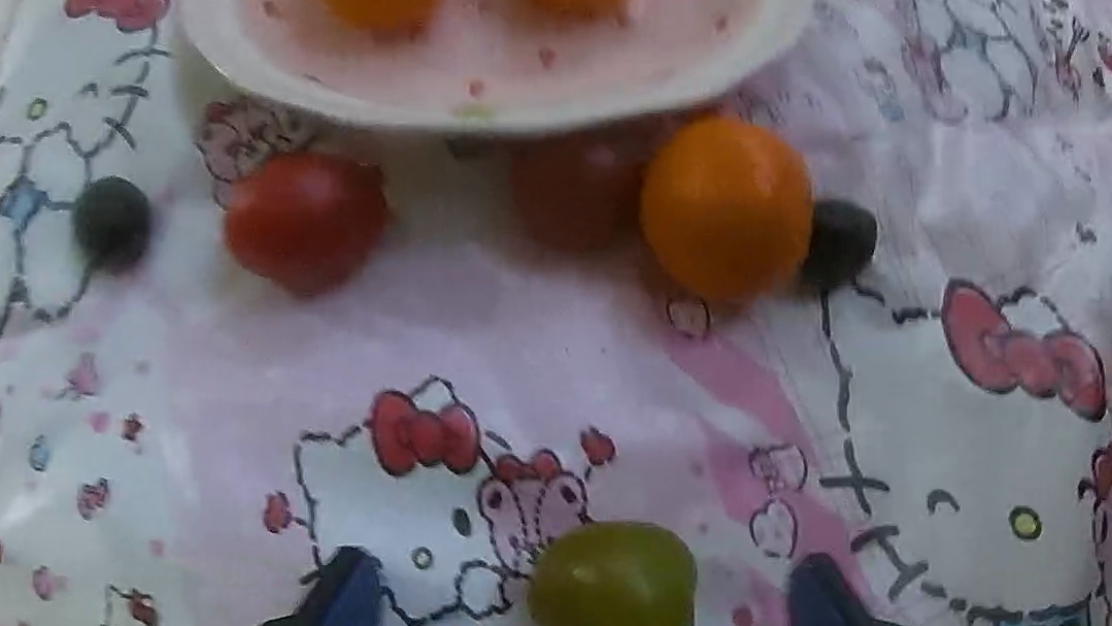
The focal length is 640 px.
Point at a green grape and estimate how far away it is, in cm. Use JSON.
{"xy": [612, 592], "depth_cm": 11.0}
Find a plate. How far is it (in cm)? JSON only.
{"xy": [744, 51], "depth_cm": 14.7}
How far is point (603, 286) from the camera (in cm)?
14.8
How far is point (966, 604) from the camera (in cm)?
12.3
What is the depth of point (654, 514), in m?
0.135
